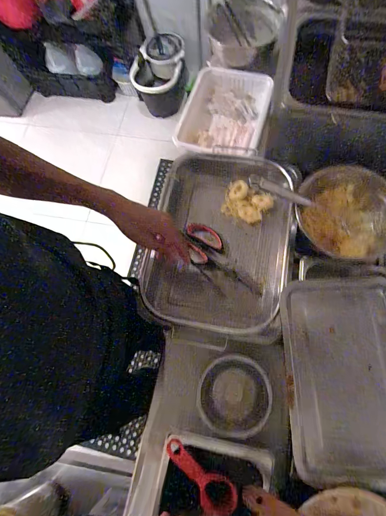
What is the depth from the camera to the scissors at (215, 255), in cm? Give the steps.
Edges: (198, 223), (255, 295)
Real size across the line of sight ≈ 20.1 cm
Apparent size = sqrt((255 - 198)^2 + (295 - 223)^2) = 92 px
Focal length ≈ 280 px
Distance = focal length * real size / apparent size = 280 * 20.1 / 92 = 61.2 cm
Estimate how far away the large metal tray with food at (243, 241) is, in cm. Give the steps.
Edges: (220, 155), (220, 334)
Real size across the line of sight ≈ 38.7 cm
Apparent size = 334 - 155 = 179 px
Distance = focal length * real size / apparent size = 280 * 38.7 / 179 = 60.5 cm
